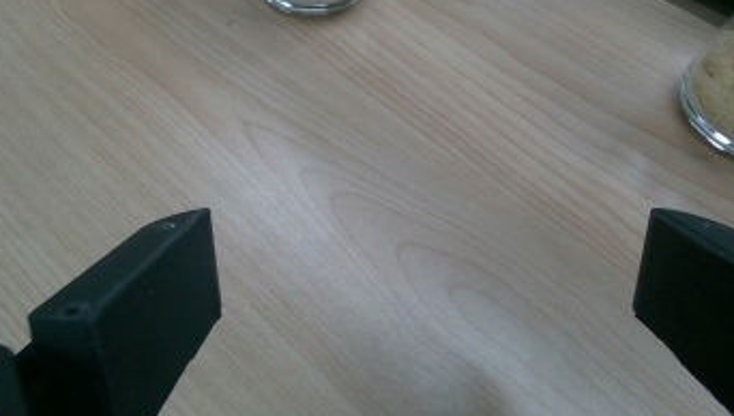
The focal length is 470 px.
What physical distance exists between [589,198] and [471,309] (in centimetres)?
6.7

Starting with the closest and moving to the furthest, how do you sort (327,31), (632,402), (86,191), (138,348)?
(138,348)
(632,402)
(86,191)
(327,31)

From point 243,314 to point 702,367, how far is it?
0.114 m

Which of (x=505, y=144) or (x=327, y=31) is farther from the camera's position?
(x=327, y=31)

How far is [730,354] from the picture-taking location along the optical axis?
0.071 metres

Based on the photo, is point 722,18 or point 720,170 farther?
point 722,18

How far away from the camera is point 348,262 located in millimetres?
152

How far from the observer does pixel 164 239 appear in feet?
0.244

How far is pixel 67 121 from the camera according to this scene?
0.572ft

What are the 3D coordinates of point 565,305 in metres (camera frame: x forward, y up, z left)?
(0.150, -0.032, -0.065)

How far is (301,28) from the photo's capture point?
209 mm

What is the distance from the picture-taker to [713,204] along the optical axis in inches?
6.88

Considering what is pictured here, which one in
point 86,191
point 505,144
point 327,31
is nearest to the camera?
point 86,191

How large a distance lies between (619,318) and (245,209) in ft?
0.422

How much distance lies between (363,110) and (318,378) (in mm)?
103

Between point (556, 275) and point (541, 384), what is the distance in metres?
0.037

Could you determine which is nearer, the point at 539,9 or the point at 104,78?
the point at 104,78

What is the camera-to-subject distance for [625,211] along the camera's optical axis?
17.0 cm

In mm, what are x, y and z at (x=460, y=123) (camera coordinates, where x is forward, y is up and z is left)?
(187, 34, -38)

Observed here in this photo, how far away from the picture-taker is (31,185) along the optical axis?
6.28 inches

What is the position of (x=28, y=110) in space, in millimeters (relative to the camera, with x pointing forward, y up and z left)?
(176, 36, 124)

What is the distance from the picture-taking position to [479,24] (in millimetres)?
219

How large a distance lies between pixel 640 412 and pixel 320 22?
194 mm
